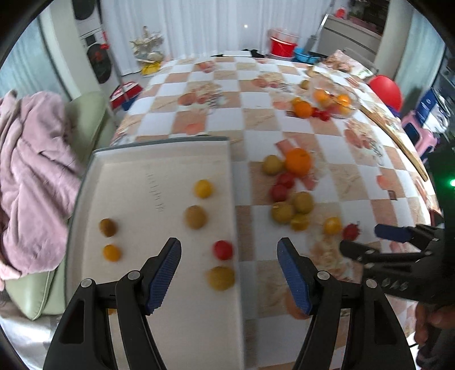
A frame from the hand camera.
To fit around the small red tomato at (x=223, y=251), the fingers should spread 2 centimeters.
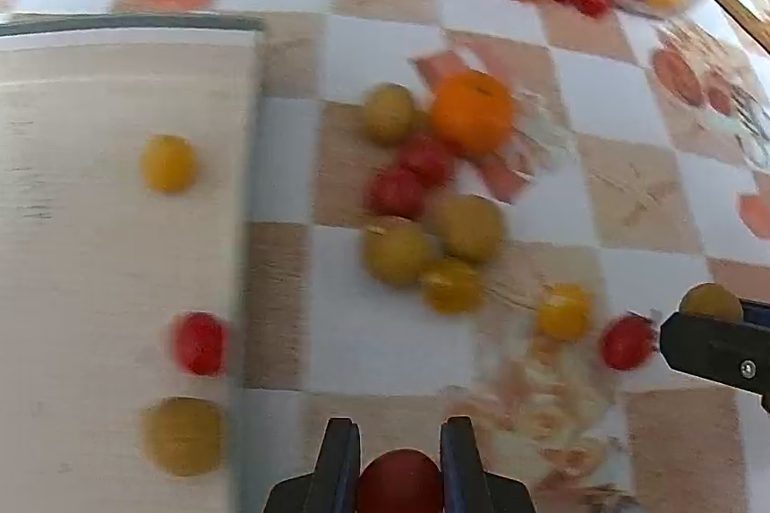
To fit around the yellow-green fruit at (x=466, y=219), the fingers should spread 3 centimeters.
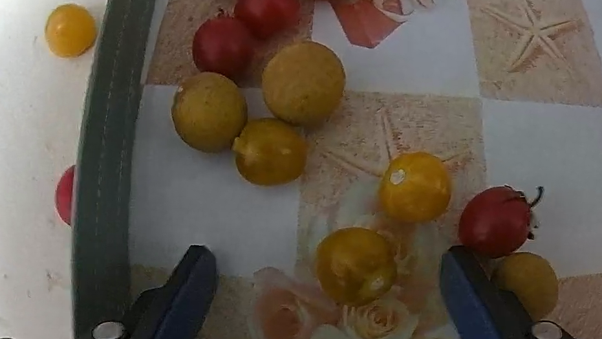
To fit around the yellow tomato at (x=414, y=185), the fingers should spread 2 centimeters.
